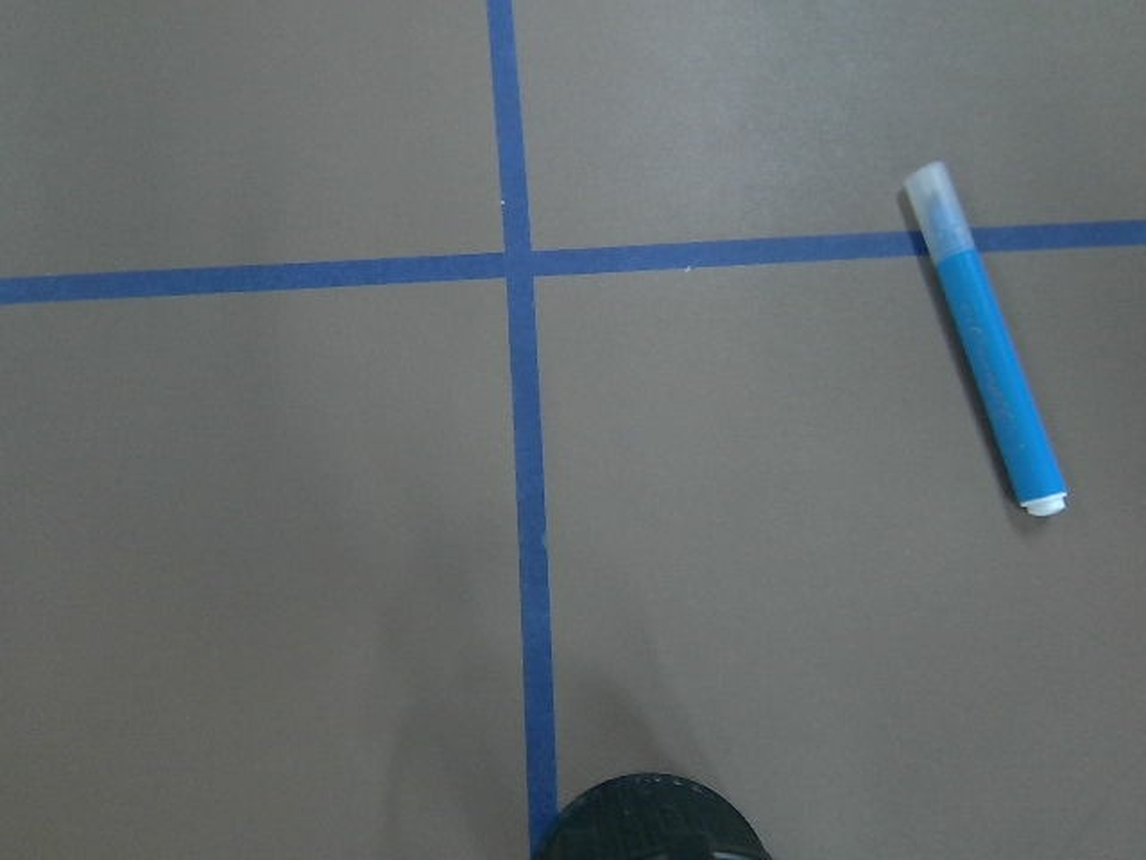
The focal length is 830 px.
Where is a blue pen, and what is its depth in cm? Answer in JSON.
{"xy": [1021, 434], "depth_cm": 29.0}
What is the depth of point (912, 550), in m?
0.29
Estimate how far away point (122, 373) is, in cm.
30.0
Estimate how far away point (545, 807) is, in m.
0.28
